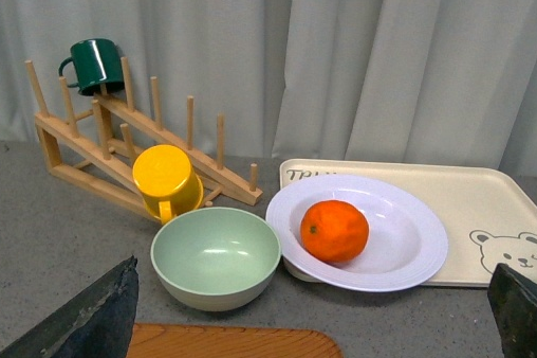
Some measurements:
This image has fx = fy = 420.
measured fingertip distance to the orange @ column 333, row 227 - 15.2 inches.
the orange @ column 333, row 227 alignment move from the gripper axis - Right by 2.4 inches, then down by 7.9 inches.
